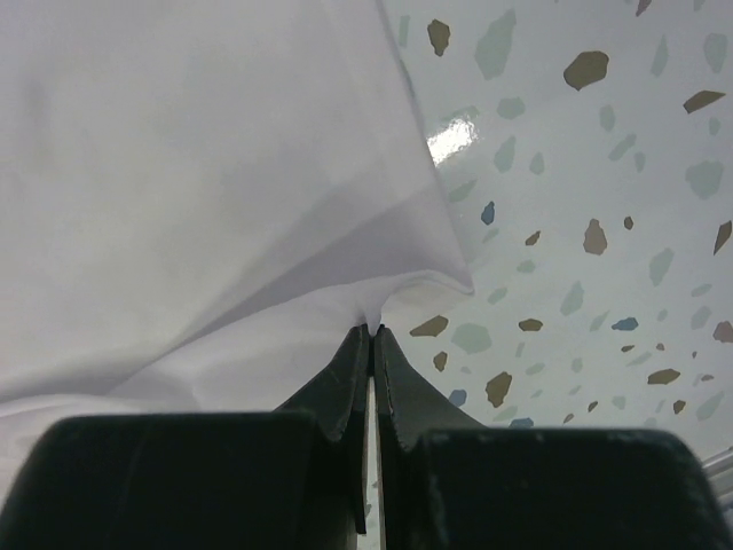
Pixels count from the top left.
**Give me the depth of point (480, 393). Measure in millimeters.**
approx. 265 mm

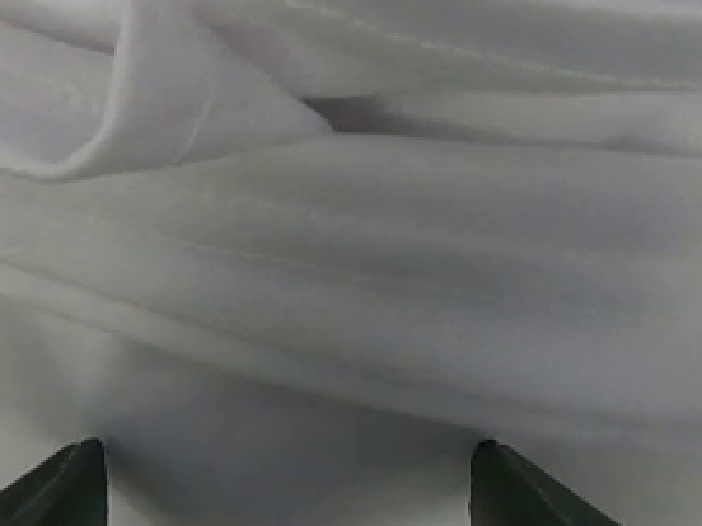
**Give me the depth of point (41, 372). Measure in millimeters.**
approx. 157 mm

